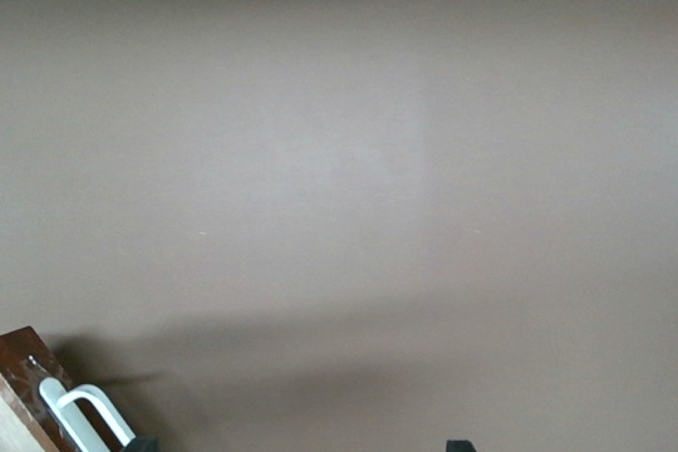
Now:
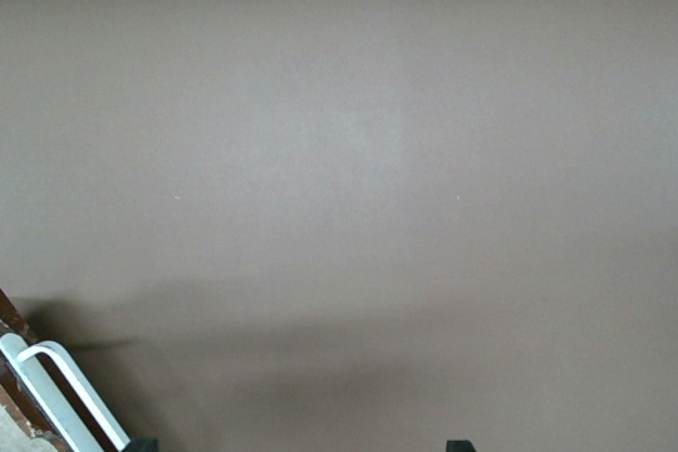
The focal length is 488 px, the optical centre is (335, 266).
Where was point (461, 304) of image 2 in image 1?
[480, 333]
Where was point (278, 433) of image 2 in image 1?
out of view
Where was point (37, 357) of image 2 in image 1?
[76, 402]
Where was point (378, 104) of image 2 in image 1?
[400, 141]
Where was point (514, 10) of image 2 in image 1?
[529, 51]
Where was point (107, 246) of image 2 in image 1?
[132, 282]
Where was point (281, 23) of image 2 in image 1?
[306, 62]
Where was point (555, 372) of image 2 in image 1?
[569, 396]
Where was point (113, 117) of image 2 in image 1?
[139, 154]
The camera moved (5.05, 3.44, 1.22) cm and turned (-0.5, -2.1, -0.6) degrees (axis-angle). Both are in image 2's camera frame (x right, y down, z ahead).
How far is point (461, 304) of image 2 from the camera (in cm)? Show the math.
Match in image 1: (480, 333)
Lens distortion: small
Without the rotation = (480, 333) rotated by (0.5, 2.1, 0.6) degrees = (499, 331)
Parallax in x = 499 − 461 = 38 px
Pixels from centre = 499 − 335 = 164 px
Depth = (focal length × move right − pixels from centre × move ahead) / parallax = (488 × 5.05 − 164 × 1.22) / 38 = (2464.4 − 200.08) / 38 = 2264.32 / 38 = 59.6 cm
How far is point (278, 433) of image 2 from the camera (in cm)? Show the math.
Match in image 1: out of view, so can't triangulate
Depth ≈ 61.4 cm
